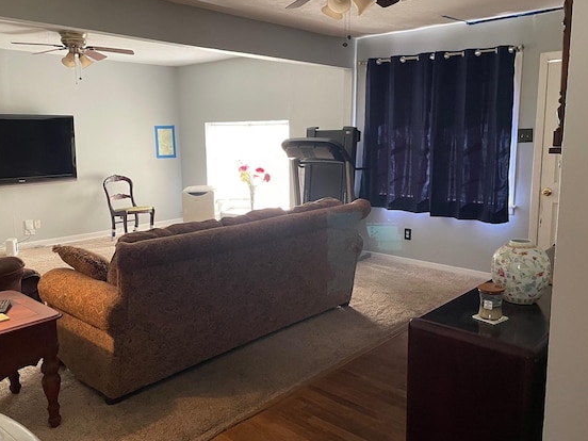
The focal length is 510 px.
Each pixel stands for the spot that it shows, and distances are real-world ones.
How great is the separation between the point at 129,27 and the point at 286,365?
2690 millimetres

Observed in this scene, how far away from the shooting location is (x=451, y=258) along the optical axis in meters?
5.27

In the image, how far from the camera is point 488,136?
15.4 ft

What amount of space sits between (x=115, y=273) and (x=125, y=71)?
5328mm

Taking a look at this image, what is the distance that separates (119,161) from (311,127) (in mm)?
2923

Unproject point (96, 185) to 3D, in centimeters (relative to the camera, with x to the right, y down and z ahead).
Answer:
(-274, -48, 705)

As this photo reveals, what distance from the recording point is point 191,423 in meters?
2.55

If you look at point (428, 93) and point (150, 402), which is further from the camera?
point (428, 93)

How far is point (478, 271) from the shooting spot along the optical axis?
5.07 metres

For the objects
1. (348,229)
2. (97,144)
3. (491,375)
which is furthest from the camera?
(97,144)

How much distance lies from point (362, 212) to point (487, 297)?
8.06 ft

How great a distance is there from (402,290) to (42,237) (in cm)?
465

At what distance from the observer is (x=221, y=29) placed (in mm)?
4367

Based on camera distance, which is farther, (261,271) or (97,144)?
(97,144)

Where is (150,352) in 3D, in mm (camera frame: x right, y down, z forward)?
(-778, 714, 2776)

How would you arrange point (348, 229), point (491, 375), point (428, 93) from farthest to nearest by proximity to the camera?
point (428, 93), point (348, 229), point (491, 375)

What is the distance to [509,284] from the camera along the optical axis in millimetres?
1702

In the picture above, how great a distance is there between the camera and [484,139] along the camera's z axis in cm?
474

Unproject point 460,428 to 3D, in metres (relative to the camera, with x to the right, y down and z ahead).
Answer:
(0.50, 0.62, 1.51)

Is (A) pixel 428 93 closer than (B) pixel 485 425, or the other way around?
(B) pixel 485 425

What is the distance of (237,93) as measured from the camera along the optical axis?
7.12 meters

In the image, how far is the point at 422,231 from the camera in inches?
214

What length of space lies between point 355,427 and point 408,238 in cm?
332
